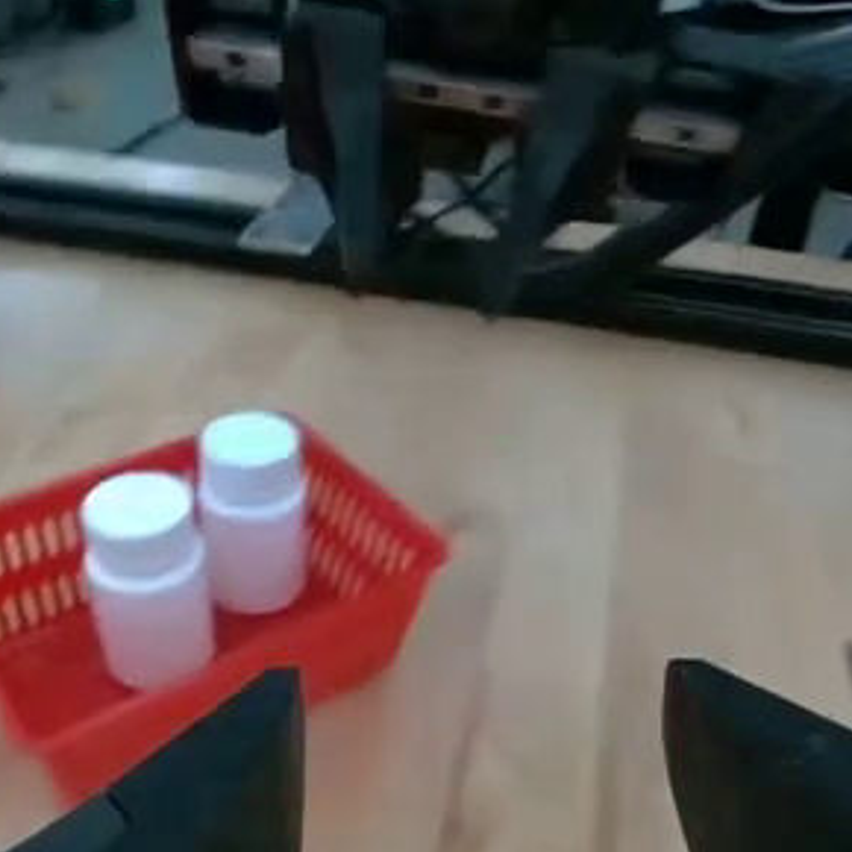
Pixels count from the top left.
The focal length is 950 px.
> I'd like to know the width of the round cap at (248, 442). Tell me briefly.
Just about 35 millimeters.
